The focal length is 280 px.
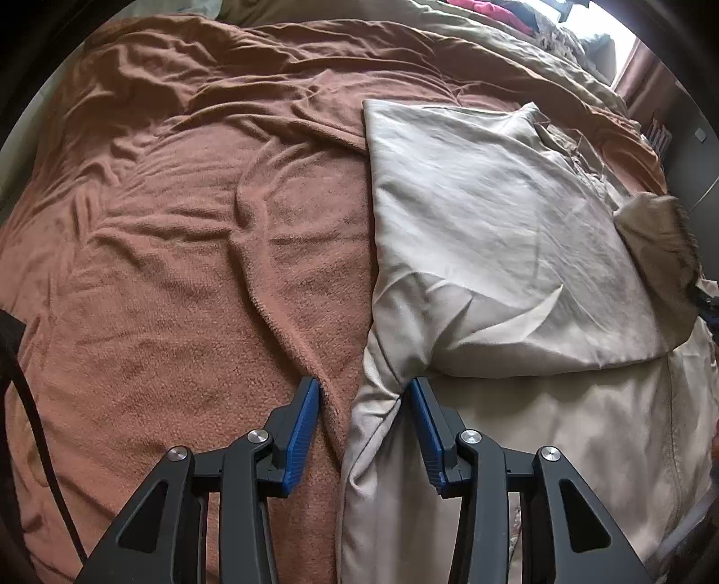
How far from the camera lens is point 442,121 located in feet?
0.73

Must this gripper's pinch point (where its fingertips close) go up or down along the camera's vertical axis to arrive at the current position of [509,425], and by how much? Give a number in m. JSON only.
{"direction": "down", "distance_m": 0.023}

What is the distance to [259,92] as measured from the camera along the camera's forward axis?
0.807ft

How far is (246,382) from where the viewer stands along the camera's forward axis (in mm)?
118

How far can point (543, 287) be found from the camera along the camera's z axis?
148mm

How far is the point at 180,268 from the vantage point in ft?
0.46

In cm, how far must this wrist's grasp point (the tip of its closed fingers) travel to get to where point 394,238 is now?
7.7

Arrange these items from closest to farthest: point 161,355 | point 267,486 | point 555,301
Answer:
point 267,486 < point 161,355 < point 555,301

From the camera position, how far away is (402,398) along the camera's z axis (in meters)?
0.11

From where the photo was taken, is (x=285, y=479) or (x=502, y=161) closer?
(x=285, y=479)

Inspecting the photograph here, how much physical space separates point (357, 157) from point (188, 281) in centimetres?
15.9

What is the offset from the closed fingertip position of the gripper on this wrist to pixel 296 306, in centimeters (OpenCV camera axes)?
(-3.2, -3.7, 0.8)

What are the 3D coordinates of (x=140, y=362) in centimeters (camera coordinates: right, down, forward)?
(-11.7, 2.8, 11.1)

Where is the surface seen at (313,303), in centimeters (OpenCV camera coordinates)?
(-2.4, -0.4, 14.1)

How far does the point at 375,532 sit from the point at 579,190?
362mm

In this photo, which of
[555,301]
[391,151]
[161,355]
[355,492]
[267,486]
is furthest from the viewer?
[391,151]

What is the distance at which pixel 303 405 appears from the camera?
0.313 feet

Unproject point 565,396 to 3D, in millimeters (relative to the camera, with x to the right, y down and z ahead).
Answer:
(119, 50, 121)

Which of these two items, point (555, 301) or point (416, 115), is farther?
point (416, 115)

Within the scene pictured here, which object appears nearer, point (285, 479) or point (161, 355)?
point (285, 479)

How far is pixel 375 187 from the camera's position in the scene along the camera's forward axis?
17.0 centimetres

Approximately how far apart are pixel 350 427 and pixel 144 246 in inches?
6.87

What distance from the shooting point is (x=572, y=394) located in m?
0.12

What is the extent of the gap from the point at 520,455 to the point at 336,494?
76 mm

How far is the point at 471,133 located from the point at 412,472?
0.962 feet

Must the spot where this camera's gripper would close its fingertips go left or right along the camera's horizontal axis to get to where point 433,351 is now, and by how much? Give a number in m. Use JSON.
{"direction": "right", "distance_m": 0.032}
